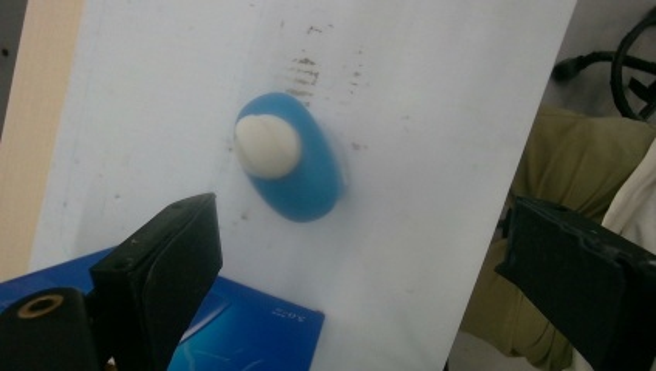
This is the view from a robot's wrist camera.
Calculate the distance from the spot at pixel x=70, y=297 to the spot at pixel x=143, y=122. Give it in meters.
~0.370 m
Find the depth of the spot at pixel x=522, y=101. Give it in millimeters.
~335 mm
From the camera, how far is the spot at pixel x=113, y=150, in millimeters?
~386 mm
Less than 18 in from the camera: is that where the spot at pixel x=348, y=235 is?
yep
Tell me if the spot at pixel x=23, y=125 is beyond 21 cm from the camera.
yep
